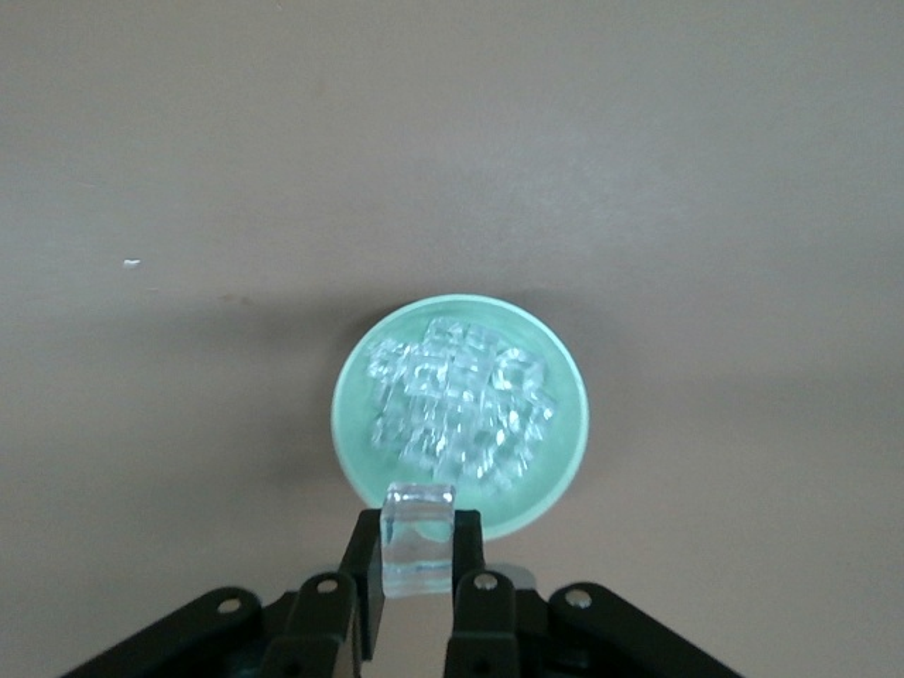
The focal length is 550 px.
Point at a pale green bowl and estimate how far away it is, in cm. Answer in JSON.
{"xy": [369, 466], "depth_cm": 30.6}
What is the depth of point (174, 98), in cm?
30.9
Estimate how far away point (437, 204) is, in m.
0.318
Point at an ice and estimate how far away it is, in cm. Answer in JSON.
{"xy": [418, 512], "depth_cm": 14.9}
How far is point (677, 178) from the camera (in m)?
0.315
